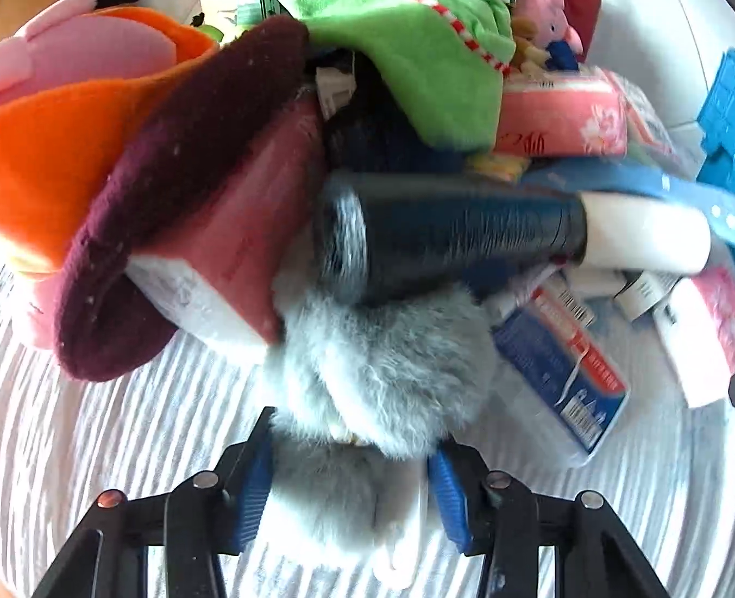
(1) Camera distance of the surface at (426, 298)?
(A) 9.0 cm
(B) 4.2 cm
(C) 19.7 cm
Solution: (A) 9.0 cm
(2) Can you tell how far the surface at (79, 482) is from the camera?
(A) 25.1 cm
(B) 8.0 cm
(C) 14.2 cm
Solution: (C) 14.2 cm
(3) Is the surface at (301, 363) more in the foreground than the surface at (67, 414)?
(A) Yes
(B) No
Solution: (A) Yes
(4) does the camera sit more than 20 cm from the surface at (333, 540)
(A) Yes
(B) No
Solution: (B) No
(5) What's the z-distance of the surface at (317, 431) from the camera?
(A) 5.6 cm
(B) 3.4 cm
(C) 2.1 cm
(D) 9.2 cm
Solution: (D) 9.2 cm
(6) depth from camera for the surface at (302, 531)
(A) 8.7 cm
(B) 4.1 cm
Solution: (A) 8.7 cm
